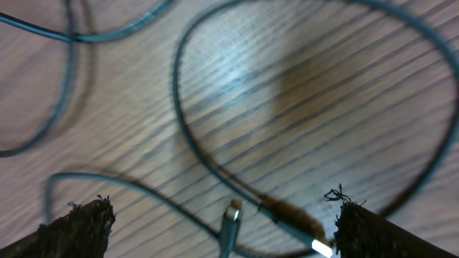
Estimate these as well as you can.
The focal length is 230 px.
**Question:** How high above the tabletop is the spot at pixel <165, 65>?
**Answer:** Its height is 0.0 centimetres.

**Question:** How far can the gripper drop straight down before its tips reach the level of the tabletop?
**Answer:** The drop is 5.3 centimetres.

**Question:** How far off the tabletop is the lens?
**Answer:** The camera is at 13.6 centimetres.

